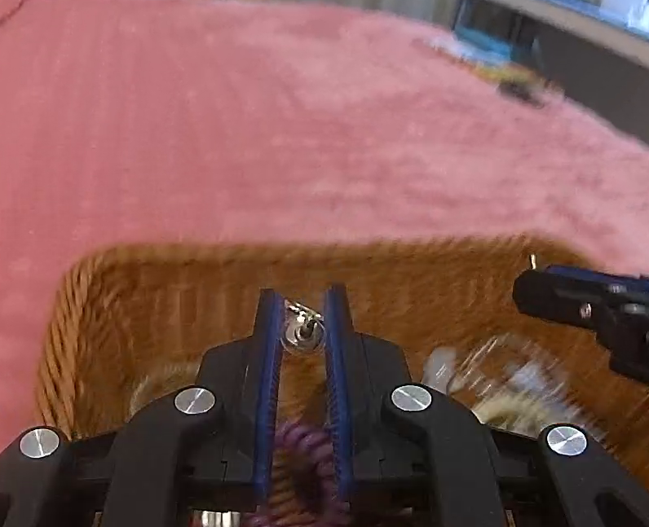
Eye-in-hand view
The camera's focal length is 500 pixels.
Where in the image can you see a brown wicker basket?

(x=143, y=292)

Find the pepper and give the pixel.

Pepper not found.

